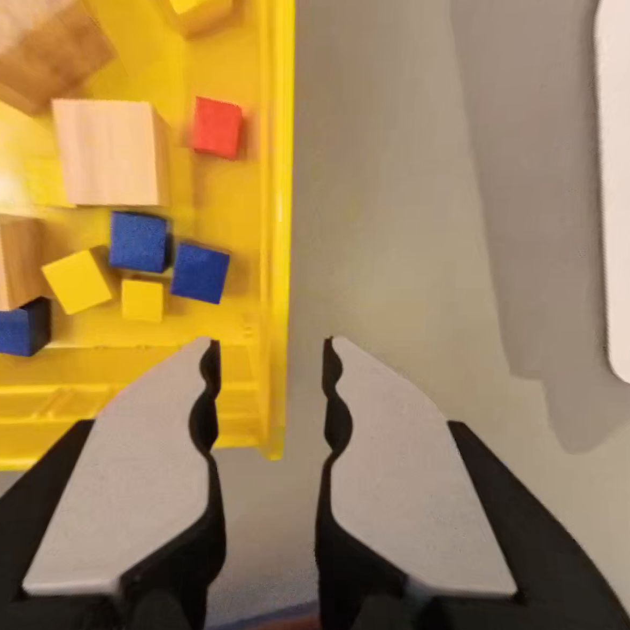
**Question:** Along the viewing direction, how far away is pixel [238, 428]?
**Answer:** 16.4 centimeters.

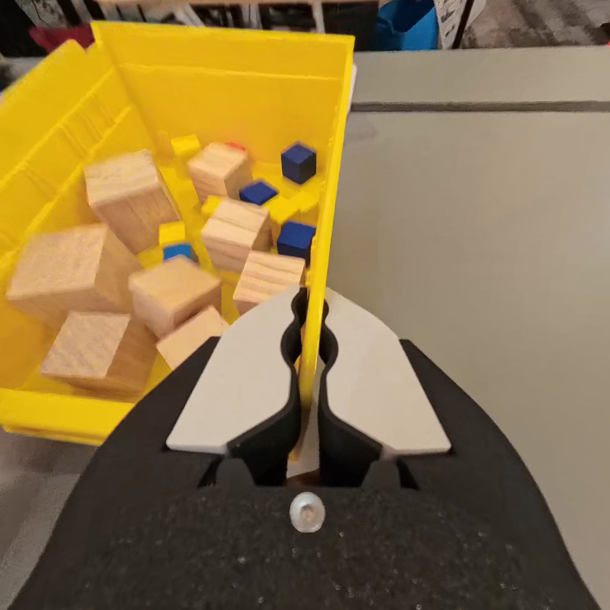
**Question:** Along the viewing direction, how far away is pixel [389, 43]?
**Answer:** 159.1 centimeters.

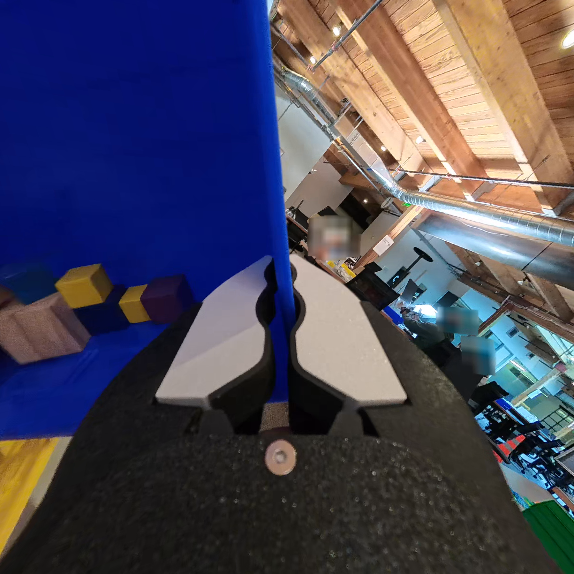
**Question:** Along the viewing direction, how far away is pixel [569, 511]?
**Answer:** 146.7 centimeters.

